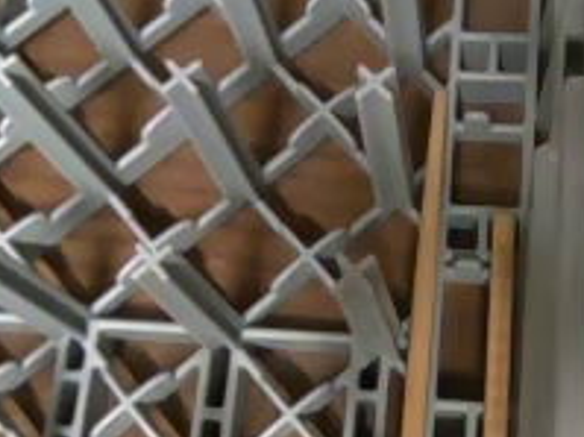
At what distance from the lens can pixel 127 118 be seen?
1.225 feet

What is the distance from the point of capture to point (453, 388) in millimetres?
309

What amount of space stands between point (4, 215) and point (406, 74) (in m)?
0.155

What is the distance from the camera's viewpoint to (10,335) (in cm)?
34.1

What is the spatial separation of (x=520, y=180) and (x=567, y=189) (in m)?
0.099

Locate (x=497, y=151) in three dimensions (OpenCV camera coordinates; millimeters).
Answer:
(74, -24, 339)

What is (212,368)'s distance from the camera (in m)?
0.319

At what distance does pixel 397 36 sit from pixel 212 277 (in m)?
0.105

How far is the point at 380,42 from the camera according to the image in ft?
1.197

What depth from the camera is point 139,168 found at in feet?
1.177

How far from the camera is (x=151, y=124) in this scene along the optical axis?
35.8 centimetres

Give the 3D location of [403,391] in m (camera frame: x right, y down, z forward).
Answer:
(0.037, 0.057, 0.308)

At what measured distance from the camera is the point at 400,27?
32.4 cm

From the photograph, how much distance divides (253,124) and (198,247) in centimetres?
5.1

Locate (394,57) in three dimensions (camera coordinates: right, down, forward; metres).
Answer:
(0.037, -0.056, 0.338)

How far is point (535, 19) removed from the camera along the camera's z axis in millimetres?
340
